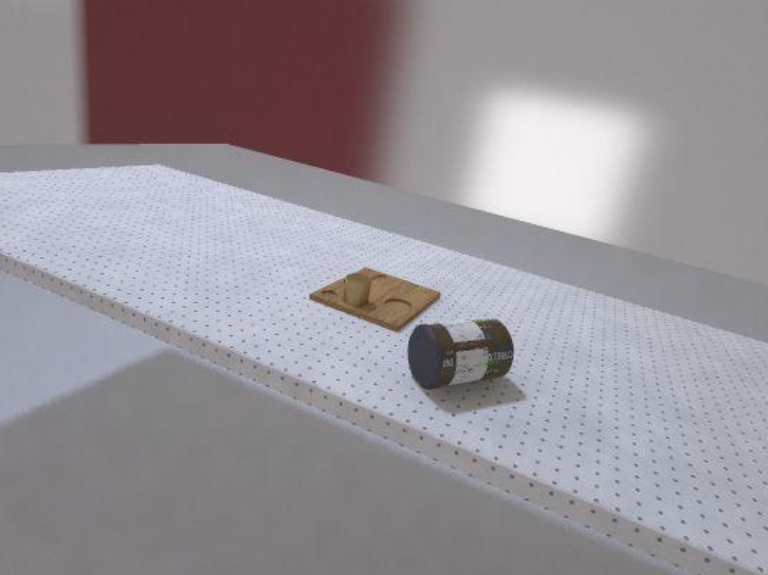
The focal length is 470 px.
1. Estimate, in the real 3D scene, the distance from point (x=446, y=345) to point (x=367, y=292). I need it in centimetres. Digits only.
21.6
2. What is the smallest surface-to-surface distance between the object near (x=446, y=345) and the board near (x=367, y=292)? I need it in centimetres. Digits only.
8.6
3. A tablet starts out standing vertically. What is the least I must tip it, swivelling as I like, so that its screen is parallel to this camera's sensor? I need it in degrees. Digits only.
22
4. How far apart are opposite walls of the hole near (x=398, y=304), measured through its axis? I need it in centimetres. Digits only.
4.4
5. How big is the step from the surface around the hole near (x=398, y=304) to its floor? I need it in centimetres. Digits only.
0.6
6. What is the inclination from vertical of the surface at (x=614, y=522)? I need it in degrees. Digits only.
1
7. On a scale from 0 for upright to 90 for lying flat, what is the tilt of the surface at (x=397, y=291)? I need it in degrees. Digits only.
90
